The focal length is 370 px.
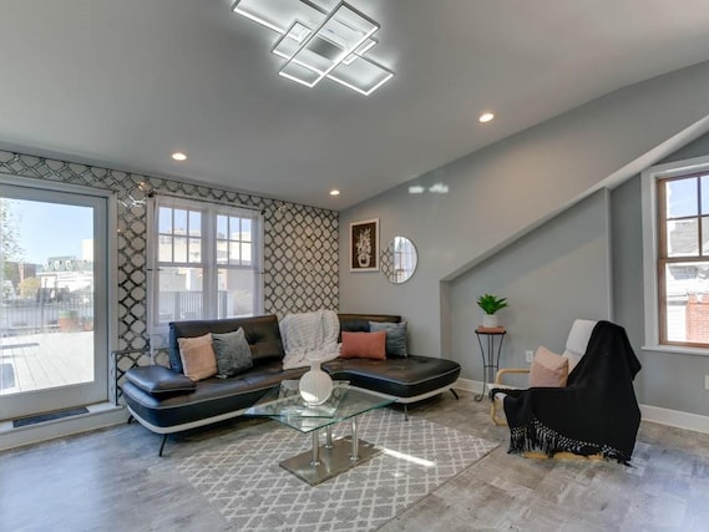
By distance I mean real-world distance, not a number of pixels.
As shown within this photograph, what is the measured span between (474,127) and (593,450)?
2.89m

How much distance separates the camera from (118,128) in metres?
2.91

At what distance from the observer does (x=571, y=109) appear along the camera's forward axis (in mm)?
3590

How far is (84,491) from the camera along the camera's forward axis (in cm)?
227

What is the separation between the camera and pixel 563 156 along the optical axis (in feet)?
12.0

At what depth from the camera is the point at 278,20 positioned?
2121 mm

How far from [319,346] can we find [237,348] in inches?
47.7

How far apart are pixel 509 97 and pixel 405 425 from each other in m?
3.01

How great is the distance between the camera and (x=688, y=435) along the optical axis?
3226 mm

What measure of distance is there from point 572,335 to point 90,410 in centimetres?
442

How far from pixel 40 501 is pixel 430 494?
7.72ft

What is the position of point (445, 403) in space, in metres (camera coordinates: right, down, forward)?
(0.97, 1.48, 4.07)

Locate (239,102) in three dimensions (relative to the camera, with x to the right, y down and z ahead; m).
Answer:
(-0.89, -1.26, 2.83)

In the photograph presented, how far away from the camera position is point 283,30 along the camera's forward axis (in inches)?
85.2

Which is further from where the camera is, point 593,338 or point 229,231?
point 229,231

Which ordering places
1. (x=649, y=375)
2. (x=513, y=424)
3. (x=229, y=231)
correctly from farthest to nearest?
(x=229, y=231) → (x=649, y=375) → (x=513, y=424)

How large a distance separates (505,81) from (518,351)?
2.78m

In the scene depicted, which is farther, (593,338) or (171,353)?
(171,353)

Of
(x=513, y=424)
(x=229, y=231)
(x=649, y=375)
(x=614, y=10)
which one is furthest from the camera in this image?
(x=229, y=231)

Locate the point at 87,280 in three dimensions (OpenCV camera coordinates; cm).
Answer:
(-254, 14, 344)

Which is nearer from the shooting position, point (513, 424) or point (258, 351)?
point (513, 424)

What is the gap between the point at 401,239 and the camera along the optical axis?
494 cm

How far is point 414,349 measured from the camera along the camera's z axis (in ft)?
15.7
